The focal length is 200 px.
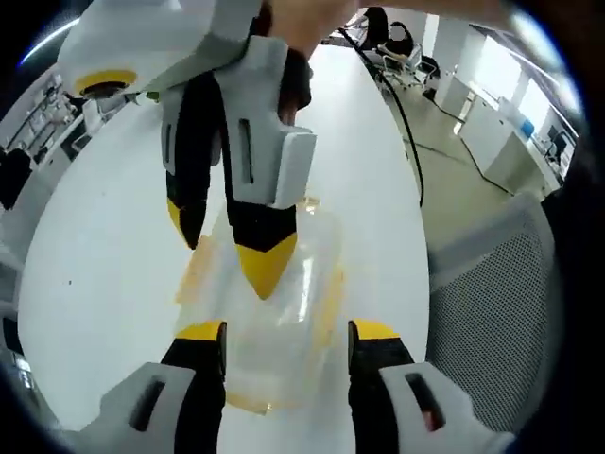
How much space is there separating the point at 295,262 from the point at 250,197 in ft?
0.53

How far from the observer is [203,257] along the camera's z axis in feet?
0.75

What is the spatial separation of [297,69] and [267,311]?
208mm

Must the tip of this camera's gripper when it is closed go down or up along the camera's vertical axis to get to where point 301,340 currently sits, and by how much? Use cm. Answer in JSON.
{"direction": "down", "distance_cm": 6.5}

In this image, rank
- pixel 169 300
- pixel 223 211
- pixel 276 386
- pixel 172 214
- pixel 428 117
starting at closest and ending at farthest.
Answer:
pixel 172 214 → pixel 276 386 → pixel 169 300 → pixel 223 211 → pixel 428 117

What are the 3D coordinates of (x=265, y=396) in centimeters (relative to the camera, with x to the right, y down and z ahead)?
(-3.3, 17.4, 15.1)

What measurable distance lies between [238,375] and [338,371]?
0.10 meters

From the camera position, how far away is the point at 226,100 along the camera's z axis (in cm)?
6.2

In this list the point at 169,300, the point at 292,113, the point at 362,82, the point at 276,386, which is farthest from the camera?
the point at 362,82

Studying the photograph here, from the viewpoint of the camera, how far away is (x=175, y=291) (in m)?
0.21

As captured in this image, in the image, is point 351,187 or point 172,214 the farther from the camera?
point 351,187

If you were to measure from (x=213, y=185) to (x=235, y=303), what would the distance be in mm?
181

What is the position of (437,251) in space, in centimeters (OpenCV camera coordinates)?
(19.5, 3.1, 22.8)

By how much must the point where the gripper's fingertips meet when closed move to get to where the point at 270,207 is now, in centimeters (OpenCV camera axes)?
(-0.8, -5.9, -4.4)

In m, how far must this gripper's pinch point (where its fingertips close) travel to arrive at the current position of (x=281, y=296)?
0.09

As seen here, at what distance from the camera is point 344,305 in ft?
0.66

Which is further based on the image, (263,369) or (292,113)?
(263,369)

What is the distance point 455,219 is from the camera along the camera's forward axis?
47.15 inches

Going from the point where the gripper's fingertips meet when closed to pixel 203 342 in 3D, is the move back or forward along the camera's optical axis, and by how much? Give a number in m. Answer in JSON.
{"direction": "back", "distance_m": 0.053}

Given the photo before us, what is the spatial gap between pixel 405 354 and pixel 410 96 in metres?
3.59

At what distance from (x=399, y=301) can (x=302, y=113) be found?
1.326 feet

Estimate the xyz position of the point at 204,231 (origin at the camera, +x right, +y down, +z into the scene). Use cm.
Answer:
(-12.3, 0.3, 24.8)

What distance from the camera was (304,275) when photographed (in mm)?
220

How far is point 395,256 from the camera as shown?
229 millimetres

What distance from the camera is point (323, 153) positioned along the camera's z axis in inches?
12.61

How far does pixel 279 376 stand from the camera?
164 mm

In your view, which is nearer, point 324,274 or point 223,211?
point 324,274
